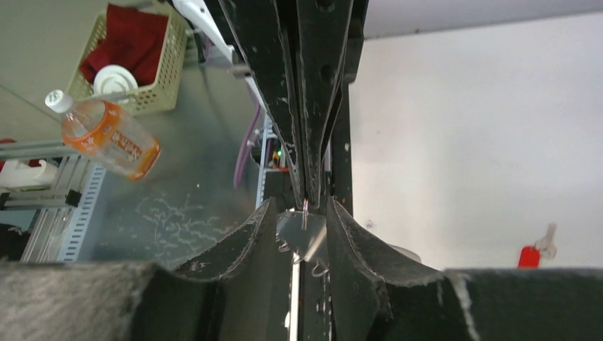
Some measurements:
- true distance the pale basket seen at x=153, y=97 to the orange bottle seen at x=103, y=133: 16 cm
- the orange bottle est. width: 9 cm
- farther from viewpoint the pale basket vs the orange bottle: the pale basket
